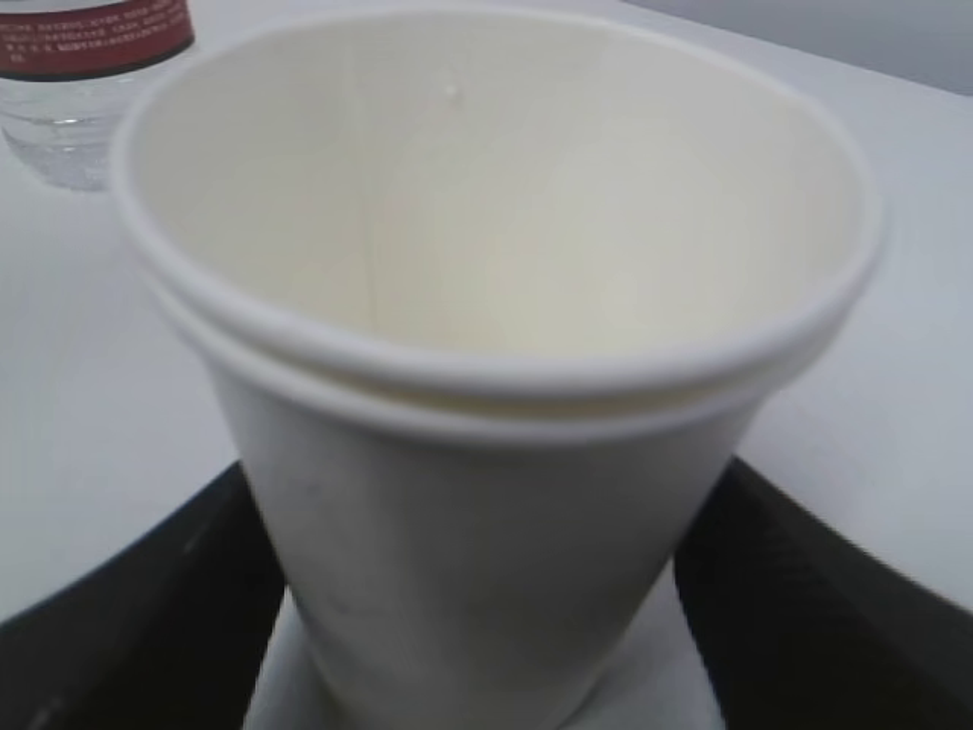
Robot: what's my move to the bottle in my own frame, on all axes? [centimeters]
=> You'd move 11.0 cm left, 5.8 cm up and 12.5 cm forward.
